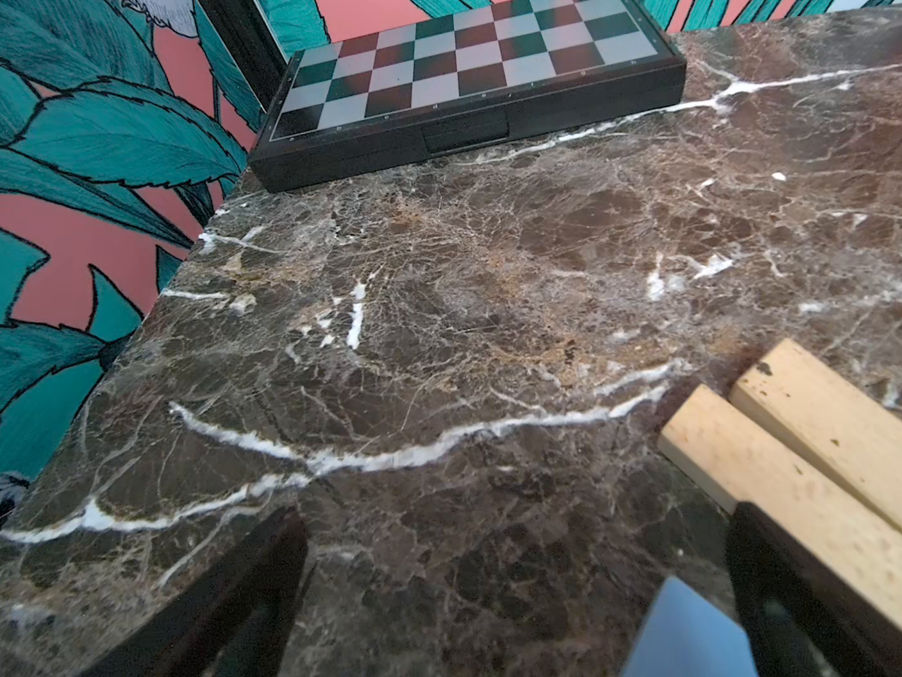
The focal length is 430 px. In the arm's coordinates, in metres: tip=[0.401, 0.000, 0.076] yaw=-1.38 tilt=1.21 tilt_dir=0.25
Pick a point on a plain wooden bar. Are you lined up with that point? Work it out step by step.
Plain wooden bar: at (723, 451)
Spot straight below the gripper: (543, 580)
Error right in the picture: about 0.063 m
Error up in the picture: about 0.029 m
Picture right, in the arm's axes = (cos(yaw), sin(yaw)) = (cos(-1.38), sin(-1.38)) = (0.190, -0.982)
Picture up, in the arm's axes = (-sin(yaw), cos(yaw)) = (0.982, 0.190)
Move = error right * picture right + error up * picture up = 0.063 * (0.190, -0.982) + 0.029 * (0.982, 0.190) = (0.040, -0.056) m
Goal = tip + move = (0.401, 0.000) + (0.040, -0.056) = (0.441, -0.056) m
Distance to move = sqrt(0.040^2 + (-0.056)^2) = 0.069 m
Lined up (within 0.02 m)? 0.069 >= 0.02, so no
